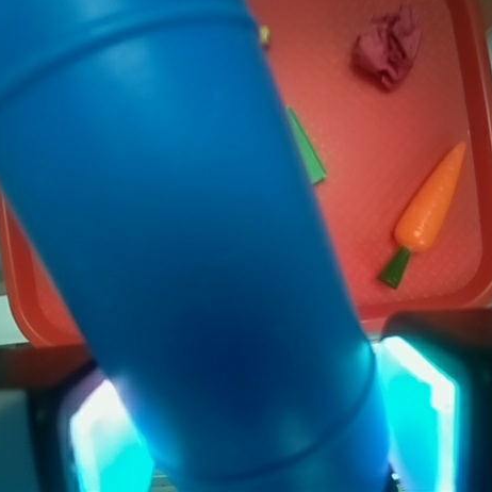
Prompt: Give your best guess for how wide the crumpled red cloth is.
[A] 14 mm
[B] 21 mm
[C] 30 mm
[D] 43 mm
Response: D

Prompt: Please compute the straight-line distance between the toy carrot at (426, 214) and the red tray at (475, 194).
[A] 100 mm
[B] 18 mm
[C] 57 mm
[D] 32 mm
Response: C

